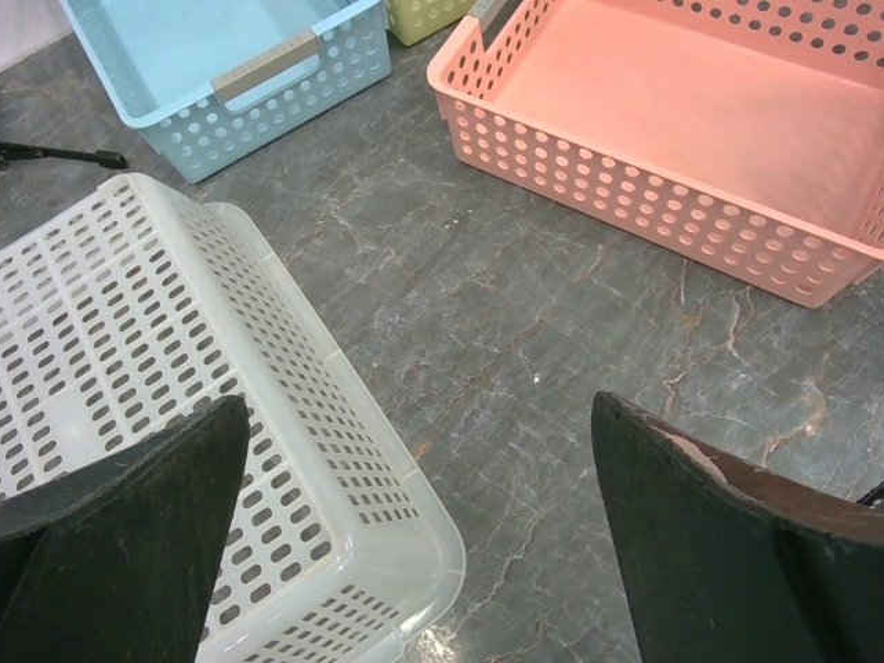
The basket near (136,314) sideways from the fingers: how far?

15.3 centimeters to the left

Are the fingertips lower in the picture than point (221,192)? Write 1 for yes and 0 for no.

1

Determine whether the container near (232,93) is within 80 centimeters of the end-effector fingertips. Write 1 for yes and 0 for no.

1

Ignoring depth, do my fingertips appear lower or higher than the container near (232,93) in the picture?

lower

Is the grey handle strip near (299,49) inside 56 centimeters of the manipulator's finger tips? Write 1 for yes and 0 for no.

1

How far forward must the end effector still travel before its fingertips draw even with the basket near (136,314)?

13.3 centimeters

